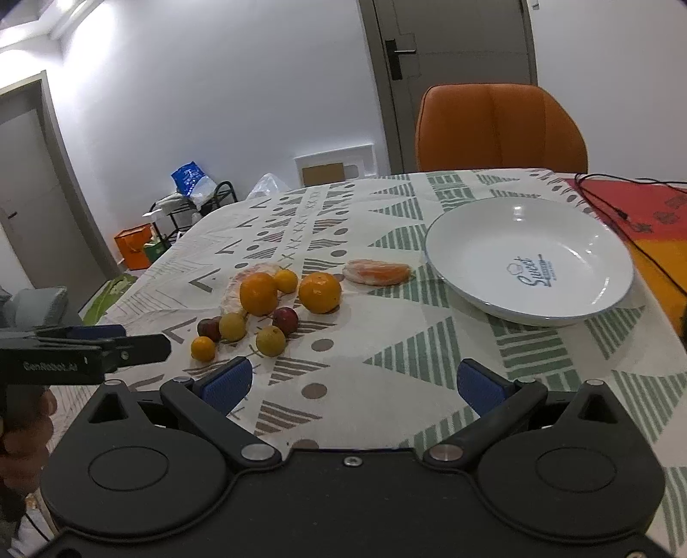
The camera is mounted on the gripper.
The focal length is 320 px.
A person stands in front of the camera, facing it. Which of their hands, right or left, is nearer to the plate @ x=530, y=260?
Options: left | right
left
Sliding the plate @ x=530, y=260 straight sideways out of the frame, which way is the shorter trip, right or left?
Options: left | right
right
